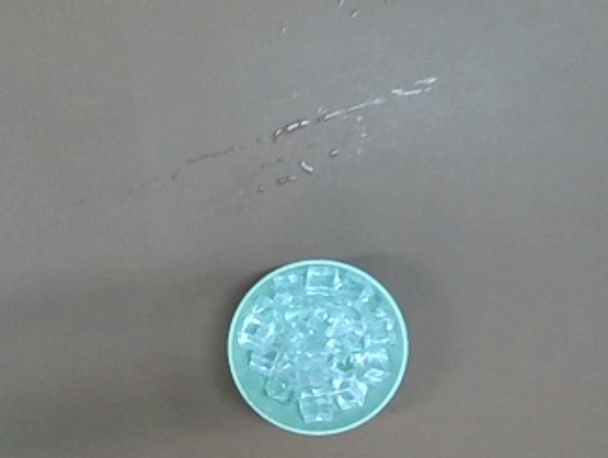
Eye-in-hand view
<question>Give me the range from the camera to the pale green round dish seen at (317, 347). Use centimetres.</question>
<answer>Around 55.3 centimeters</answer>
<question>How far away does the spot at (88, 53) sit from the point where this was shot in centimetres?</question>
<answer>Around 57.1 centimeters</answer>
<question>distance from camera to the spot at (268, 174) in centimetres?</question>
<answer>Around 57.7 centimeters</answer>
<question>Find the distance between the spot at (118, 0) and the camera. Use centimetres.</question>
<answer>Around 56.7 centimeters</answer>
